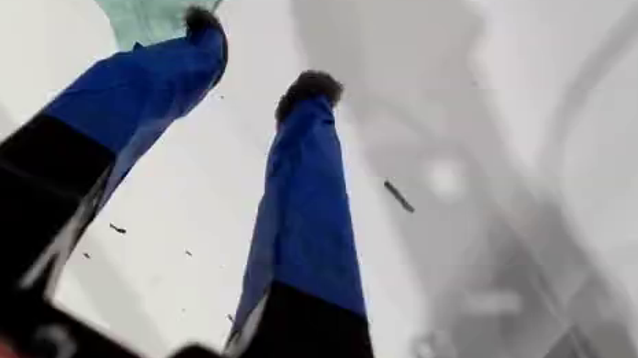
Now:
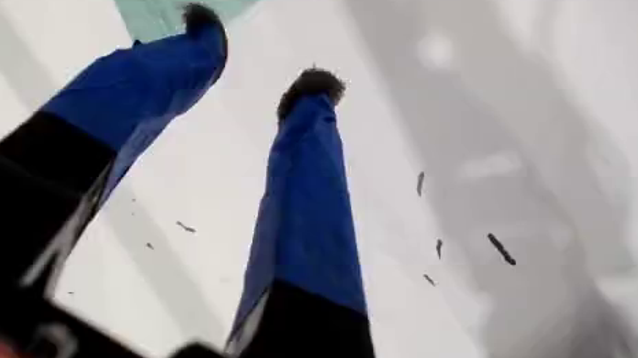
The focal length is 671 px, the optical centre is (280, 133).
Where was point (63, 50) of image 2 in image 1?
[4, 65]
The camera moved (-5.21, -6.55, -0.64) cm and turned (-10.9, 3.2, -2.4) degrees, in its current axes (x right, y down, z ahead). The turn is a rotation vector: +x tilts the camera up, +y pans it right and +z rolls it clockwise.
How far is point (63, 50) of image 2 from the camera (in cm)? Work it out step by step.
Same point in image 1: (4, 65)
Lens distortion: small
With the camera's turn undone = (4, 65) rotated by (10.9, -3.2, 2.4) degrees = (-47, -85)
Parallax in y = -85 − 50 = -135 px
Pixels from centre = -85 − 133 = -218 px
Depth = (focal length × move down − pixels from centre × move ahead) / parallax = (671 × (-6.55) − (-218) × (-0.64)) / (-135) = (-4395.05 − 139.52) / (-135) = -4534.57 / (-135) = 33.6 cm
